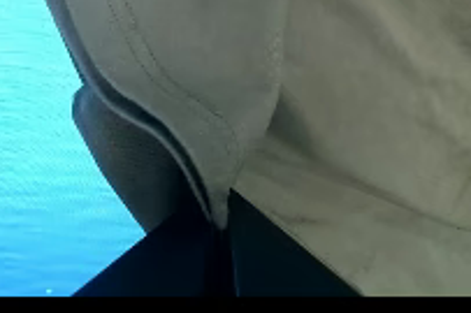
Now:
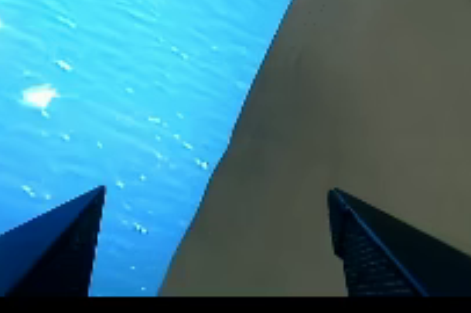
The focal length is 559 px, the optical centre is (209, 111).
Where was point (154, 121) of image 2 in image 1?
out of view
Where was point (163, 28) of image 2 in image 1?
out of view
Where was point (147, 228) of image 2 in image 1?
out of view
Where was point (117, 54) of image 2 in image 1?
out of view
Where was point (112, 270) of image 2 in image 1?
out of view
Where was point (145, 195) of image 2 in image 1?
out of view
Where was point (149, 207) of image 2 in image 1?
out of view
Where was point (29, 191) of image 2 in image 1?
out of view
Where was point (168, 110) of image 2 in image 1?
out of view
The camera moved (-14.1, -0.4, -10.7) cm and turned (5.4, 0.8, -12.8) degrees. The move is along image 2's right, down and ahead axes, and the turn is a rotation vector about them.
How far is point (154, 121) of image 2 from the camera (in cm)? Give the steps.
In image 1: out of view, so can't triangulate
Depth by eye ≈ 31.6 cm
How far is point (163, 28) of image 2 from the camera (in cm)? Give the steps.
In image 1: out of view, so can't triangulate
Depth by eye ≈ 30.2 cm
